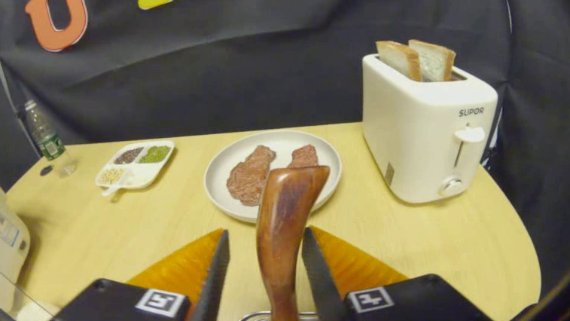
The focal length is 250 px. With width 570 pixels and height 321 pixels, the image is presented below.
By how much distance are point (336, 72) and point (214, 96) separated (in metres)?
0.342

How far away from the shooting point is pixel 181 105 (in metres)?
0.643

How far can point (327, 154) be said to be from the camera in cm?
38.7

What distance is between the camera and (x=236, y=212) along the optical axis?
28.1 centimetres

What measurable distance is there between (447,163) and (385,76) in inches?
5.54

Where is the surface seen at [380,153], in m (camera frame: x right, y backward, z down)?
(0.143, -0.341, -0.009)

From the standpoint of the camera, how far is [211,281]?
91 millimetres

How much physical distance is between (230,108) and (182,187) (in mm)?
357

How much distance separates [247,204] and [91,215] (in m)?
0.284

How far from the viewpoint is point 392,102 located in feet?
0.850

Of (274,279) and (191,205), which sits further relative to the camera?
(191,205)

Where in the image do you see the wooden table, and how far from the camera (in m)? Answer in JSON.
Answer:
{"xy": [422, 238], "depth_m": 0.242}

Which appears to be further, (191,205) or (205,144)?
(205,144)

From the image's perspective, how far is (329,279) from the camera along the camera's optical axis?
96 mm

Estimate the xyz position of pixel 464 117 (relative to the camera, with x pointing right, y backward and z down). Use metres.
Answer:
(0.184, -0.192, -0.042)

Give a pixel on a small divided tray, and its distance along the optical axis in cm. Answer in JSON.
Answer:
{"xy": [135, 164], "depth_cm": 41.1}

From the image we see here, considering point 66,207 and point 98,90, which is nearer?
point 66,207

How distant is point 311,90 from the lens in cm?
61.5

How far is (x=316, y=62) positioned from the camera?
22.14 inches
